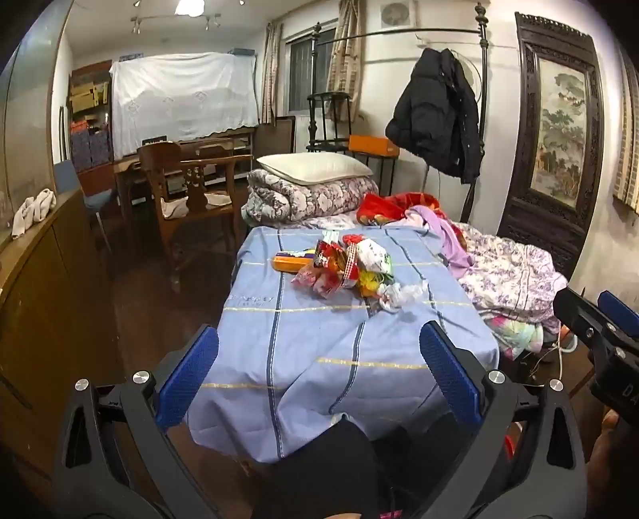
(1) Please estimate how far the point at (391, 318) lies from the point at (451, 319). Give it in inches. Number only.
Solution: 5.0
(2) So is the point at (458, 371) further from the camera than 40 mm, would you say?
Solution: yep
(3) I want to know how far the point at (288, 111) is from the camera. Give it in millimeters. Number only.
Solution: 2697
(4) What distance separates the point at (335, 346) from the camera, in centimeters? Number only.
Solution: 34.3
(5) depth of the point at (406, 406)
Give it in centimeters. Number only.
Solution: 35.7
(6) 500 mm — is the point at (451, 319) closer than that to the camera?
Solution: yep
